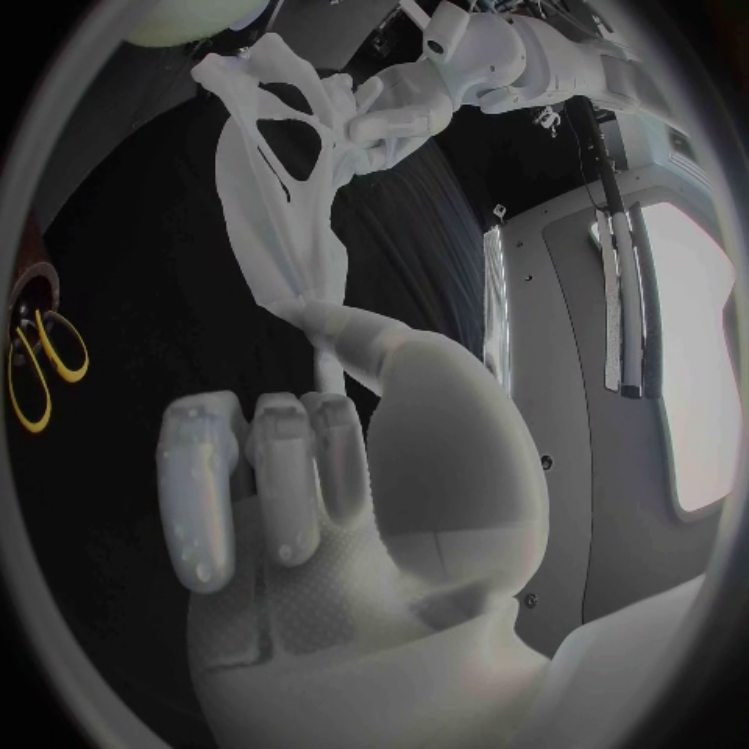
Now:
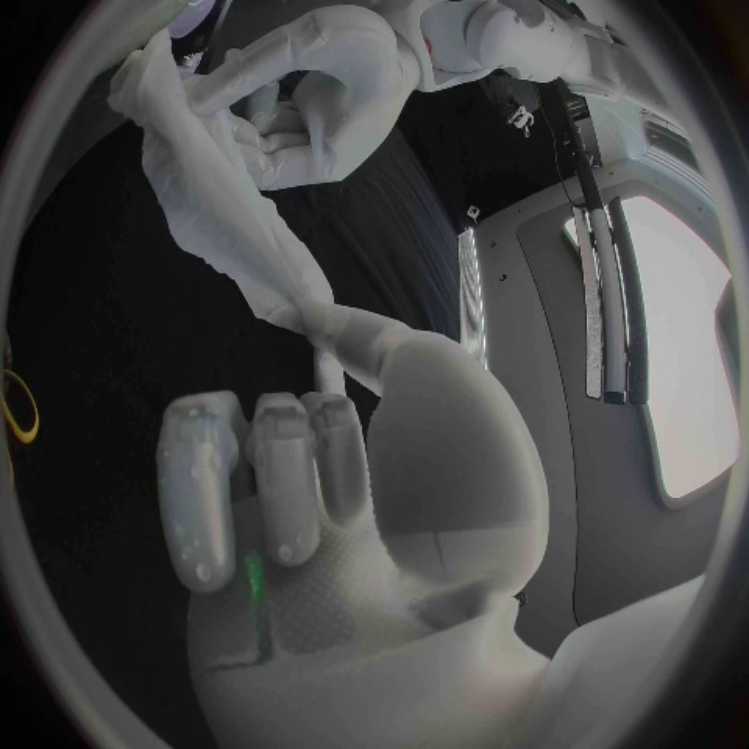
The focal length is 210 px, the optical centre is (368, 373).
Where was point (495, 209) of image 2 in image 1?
[521, 209]
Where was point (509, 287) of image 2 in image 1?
[534, 287]
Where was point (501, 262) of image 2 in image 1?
[527, 262]
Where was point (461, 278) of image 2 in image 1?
[486, 276]
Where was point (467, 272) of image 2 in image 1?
[492, 270]
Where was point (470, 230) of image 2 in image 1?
[496, 228]
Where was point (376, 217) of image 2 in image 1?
[406, 213]
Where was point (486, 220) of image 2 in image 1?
[512, 220]
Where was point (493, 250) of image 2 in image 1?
[519, 250]
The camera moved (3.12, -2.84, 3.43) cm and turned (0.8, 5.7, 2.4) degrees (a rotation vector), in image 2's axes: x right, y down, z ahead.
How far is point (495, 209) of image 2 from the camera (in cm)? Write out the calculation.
Same point in image 1: (521, 209)
Lens distortion: too large to triangulate
Estimated depth ~ 212.4 cm
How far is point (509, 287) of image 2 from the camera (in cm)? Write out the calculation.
Same point in image 1: (534, 287)
Lens distortion: too large to triangulate
Estimated depth ~ 163.0 cm
